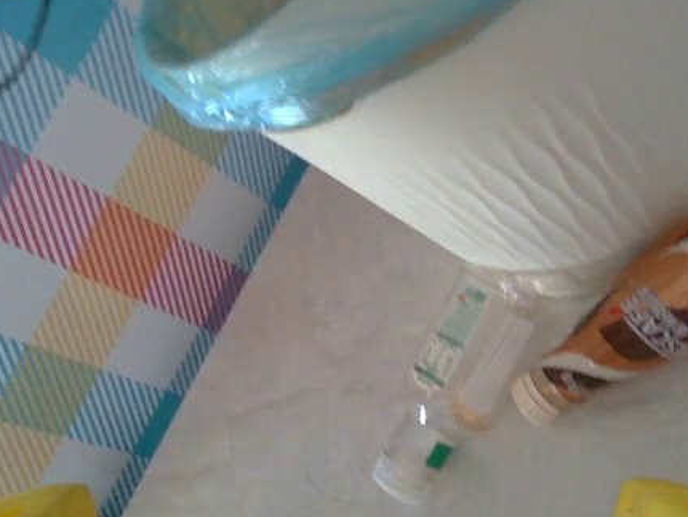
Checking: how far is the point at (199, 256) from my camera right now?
74.5 cm

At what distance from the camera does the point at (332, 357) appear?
56.9 cm

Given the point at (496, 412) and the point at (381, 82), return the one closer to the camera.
the point at (381, 82)

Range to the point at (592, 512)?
36.5 cm

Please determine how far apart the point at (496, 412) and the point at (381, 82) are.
27.7 cm

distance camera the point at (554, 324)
43.4 cm

